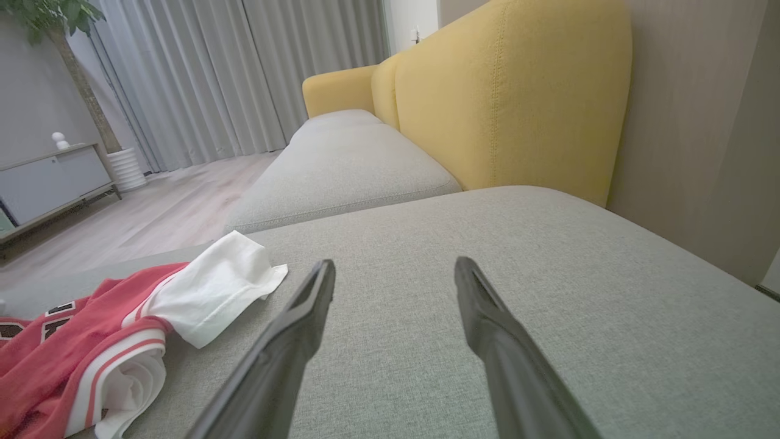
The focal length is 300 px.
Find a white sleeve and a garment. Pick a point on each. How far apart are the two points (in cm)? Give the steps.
White sleeve: pixel (228, 278), depth ≈ 27.4 cm
Garment: pixel (82, 367), depth ≈ 18.4 cm
Gap across the image ≈ 7.0 cm
Depth gap = 27.4 − 18.4 = 9.0 cm
Straight-line distance = √(gap across the image² + depth gap²) = √(7.0² + 9.0²) = 11.4 cm
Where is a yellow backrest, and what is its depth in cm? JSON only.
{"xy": [510, 86], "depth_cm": 53.8}
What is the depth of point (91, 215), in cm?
219.9
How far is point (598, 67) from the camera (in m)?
0.527
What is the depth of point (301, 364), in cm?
7.9
